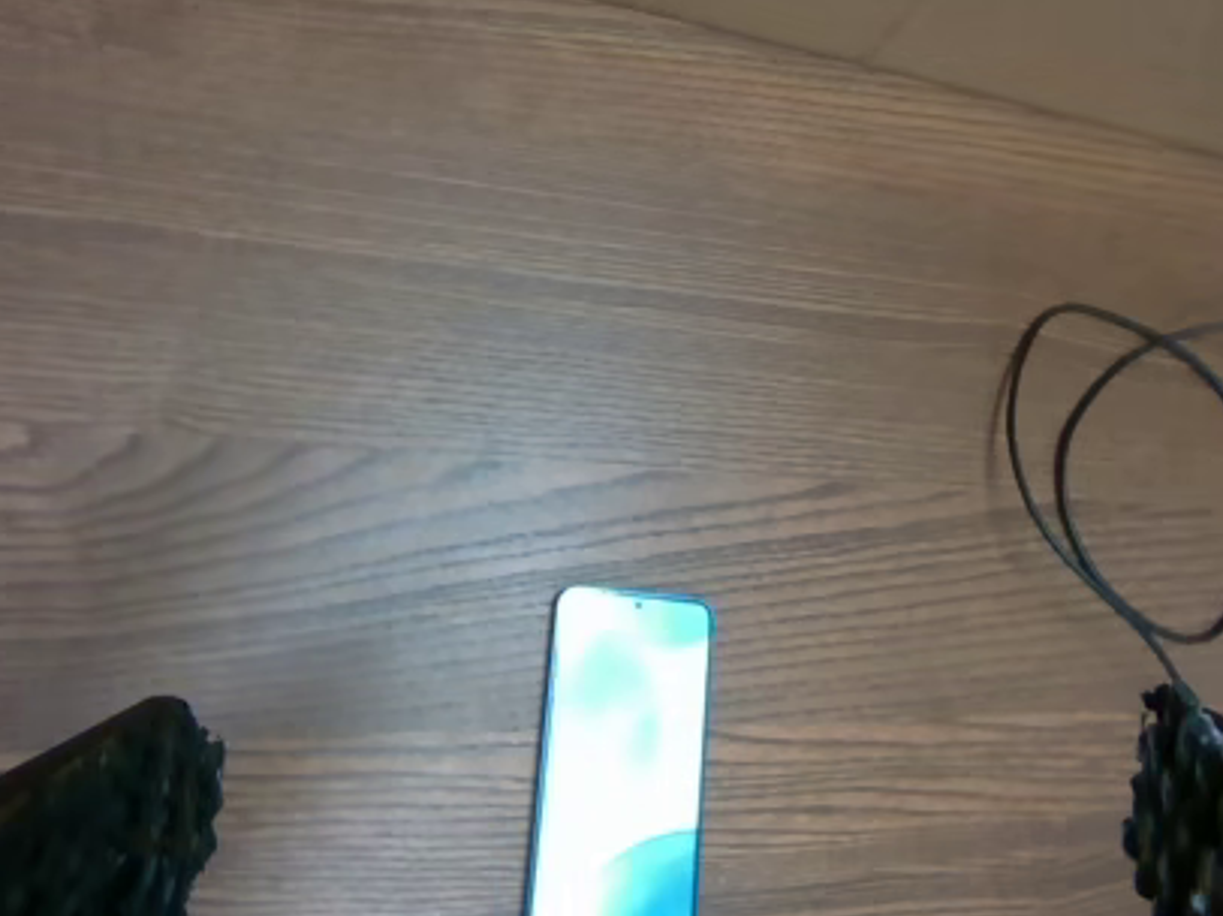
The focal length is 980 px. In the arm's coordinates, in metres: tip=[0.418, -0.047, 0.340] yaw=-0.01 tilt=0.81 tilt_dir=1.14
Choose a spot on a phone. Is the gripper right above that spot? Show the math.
Phone: pixel (625, 727)
Where the gripper would land: (346, 688)
Offset right in the picture ≈ 0.119 m
Offset up in the picture ≈ -0.016 m
Picture right, in the arm's axes = (cos(yaw), sin(yaw)) = (cos(-0.01), sin(-0.01)) = (1.000, -0.010)
Picture up, in the arm's axes = (-sin(yaw), cos(yaw)) = (0.010, 1.000)
Move = offset right × picture right + offset up × picture up = 0.119 × (1.000, -0.010) + (-0.016) × (0.010, 1.000) = (0.119, -0.017) m
Target = tip + move = (0.418, -0.047) + (0.119, -0.017) = (0.537, -0.064) m
Length of the move = √(0.119² + (-0.017)²) = 0.120 m
Lined up (within 0.02 m)? 0.120 ≥ 0.02, so no
